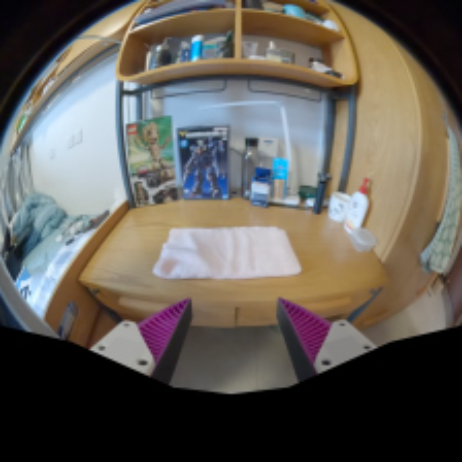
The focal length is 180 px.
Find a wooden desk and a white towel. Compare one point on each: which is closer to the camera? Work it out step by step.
Wooden desk: pixel (124, 273), depth: about 40.5 cm
White towel: pixel (229, 252), depth: about 46.4 cm
Comparison: 40.5 < 46.4
Answer: wooden desk
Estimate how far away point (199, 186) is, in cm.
71.0
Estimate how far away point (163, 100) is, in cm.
63.9
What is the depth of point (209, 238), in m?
0.514
